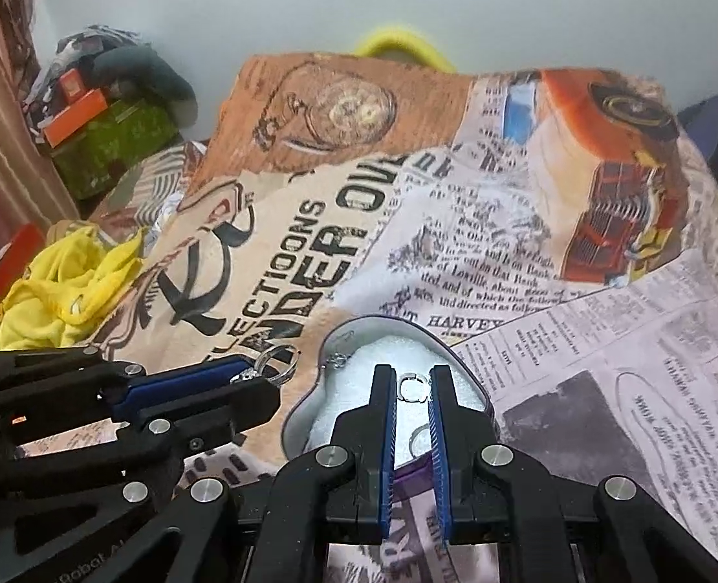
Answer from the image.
Query: Which has more distance from the camera: the surface at (306, 497) or the surface at (576, 343)? Answer in a sentence.
Result: The farther one is the surface at (576, 343).
Query: Now determine: the surface at (651, 527) or the surface at (390, 271), which is farther from the camera? Answer in a sentence.
Result: That would be the surface at (390, 271).
Query: Tell which is farther away: the surface at (400, 348) or the surface at (167, 114). Answer in a sentence.
Result: The surface at (167, 114) is more distant.
Query: What's the camera's distance to the surface at (522, 193)? Answer in a sentence.
Result: The depth is 12.5 in.
